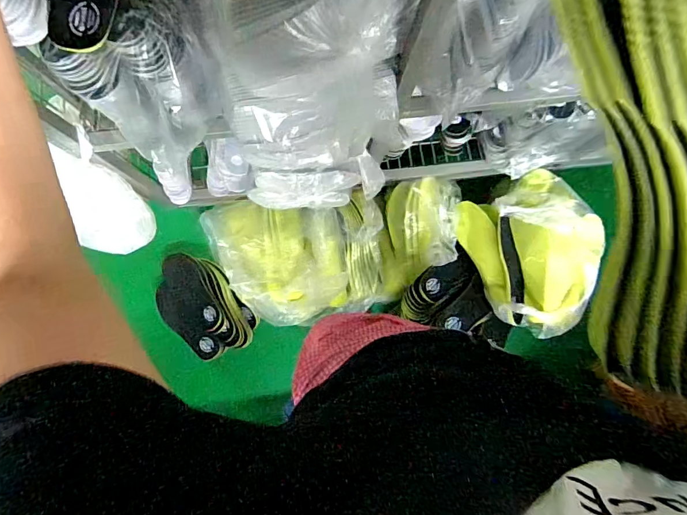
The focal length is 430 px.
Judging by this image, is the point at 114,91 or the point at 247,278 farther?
the point at 247,278

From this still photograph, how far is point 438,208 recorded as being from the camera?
1.13 metres

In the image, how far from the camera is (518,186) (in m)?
1.13

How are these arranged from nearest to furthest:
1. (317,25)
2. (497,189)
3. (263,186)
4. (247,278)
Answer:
(317,25) < (263,186) < (247,278) < (497,189)

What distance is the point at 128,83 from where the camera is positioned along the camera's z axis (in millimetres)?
510

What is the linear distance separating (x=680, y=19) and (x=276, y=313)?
1004mm

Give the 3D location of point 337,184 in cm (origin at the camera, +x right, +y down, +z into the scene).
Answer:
(-1.8, -16.5, 97.0)

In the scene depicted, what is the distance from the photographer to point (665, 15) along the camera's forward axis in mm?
166

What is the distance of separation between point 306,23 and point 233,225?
29.81 inches

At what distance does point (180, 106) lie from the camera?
547 millimetres

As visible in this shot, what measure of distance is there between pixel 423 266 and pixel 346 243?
8.19 inches

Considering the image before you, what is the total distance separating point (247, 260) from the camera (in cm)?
108.6

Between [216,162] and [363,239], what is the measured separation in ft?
1.40

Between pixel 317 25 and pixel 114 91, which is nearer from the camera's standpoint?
pixel 317 25

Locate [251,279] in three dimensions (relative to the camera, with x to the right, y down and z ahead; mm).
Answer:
(-241, 56, 1086)

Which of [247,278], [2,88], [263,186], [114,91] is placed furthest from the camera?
[247,278]

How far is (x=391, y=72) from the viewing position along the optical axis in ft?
1.93

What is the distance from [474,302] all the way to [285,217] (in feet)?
1.74

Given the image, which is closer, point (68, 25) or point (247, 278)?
point (68, 25)

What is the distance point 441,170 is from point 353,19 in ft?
2.44

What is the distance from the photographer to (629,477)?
0.22 metres

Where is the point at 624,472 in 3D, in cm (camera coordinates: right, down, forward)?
(13.4, 10.4, 22.2)

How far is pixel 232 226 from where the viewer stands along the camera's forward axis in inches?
44.88
